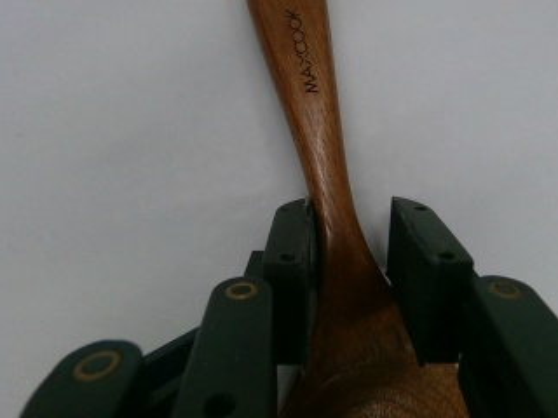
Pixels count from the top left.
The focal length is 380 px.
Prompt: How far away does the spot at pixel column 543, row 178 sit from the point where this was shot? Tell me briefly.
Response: It's roughly 11.7 centimetres from the lens.

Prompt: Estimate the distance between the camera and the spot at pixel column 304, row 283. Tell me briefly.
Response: Depth: 7.3 centimetres.

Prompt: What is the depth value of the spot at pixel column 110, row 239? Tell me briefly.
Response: I'd estimate 11.6 centimetres.

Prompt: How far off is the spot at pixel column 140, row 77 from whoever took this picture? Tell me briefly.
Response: 12.0 centimetres.

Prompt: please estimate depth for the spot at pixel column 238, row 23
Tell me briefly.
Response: I'd say 12.1 centimetres.

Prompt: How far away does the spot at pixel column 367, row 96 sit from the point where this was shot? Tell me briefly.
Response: Somewhere near 11.9 centimetres.

